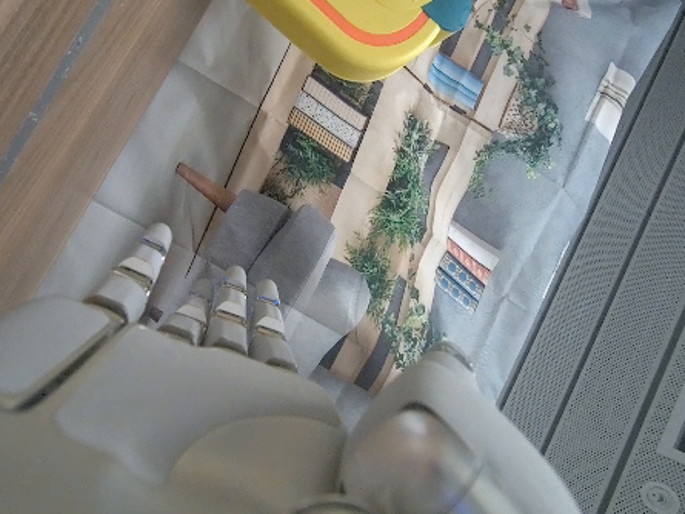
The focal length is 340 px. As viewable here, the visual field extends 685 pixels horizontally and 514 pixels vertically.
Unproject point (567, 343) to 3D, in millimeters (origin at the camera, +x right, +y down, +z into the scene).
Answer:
(813, 301, 1408)

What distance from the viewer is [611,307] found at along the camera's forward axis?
139.6cm

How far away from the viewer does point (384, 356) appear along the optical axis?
0.640 m

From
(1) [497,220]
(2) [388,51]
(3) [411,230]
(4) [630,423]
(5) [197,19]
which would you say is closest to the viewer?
(2) [388,51]

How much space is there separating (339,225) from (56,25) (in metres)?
0.455

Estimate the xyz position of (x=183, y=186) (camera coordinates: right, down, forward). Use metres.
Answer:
(-0.266, -0.108, 0.541)

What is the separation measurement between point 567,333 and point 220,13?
1493 mm

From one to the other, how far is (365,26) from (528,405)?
135.6 centimetres

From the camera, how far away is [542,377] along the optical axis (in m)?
1.386

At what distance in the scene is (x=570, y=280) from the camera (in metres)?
1.513

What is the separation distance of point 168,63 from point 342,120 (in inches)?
11.70

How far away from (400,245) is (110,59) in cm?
51.9

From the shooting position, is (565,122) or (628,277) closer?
(565,122)

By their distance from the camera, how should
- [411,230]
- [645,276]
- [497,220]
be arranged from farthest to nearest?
1. [645,276]
2. [497,220]
3. [411,230]

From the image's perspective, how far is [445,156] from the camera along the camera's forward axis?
30.34 inches

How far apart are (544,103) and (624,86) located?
0.684 ft

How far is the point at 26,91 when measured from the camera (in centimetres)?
21.0

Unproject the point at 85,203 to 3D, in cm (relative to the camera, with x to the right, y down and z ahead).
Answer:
(-37.2, -7.2, 44.6)

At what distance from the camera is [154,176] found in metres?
0.517

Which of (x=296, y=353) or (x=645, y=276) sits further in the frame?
(x=645, y=276)

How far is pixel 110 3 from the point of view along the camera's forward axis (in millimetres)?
258

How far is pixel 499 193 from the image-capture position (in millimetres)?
807

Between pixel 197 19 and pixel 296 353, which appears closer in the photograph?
pixel 197 19
